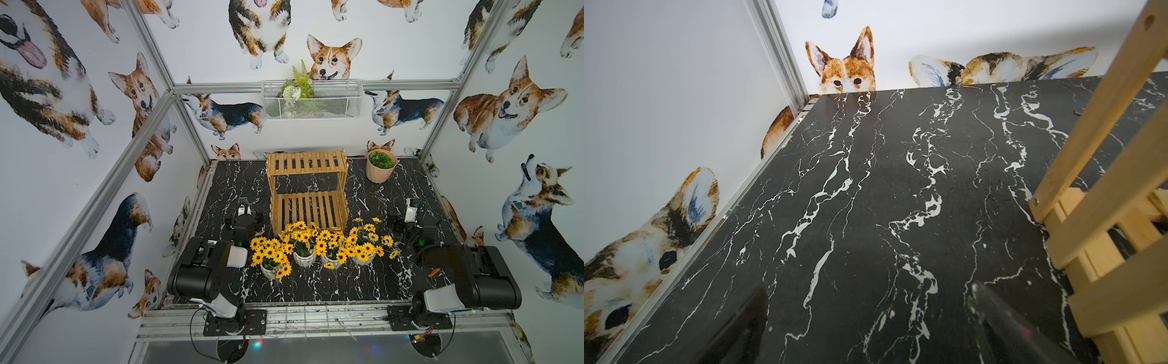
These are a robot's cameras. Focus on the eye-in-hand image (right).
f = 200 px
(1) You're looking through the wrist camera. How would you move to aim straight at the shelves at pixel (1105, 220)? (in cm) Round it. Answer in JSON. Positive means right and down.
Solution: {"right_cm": 13, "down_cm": -2}
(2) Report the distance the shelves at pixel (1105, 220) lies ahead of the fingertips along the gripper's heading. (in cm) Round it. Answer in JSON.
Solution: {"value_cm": 3}
